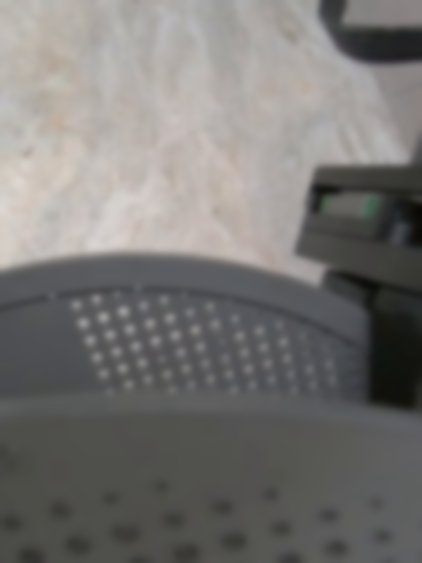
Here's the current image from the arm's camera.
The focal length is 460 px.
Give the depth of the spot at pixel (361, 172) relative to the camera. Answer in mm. 133
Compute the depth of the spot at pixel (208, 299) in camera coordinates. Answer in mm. 110
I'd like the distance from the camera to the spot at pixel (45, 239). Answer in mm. 363
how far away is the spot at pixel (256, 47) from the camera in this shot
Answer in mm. 471
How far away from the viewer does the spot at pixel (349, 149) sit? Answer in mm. 532
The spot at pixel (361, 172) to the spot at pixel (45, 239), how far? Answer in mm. 281
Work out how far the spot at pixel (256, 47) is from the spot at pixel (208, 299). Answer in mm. 425
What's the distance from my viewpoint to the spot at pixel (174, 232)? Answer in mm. 422
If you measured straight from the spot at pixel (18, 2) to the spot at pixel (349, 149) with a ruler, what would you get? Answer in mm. 330
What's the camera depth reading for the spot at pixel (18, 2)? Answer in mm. 357
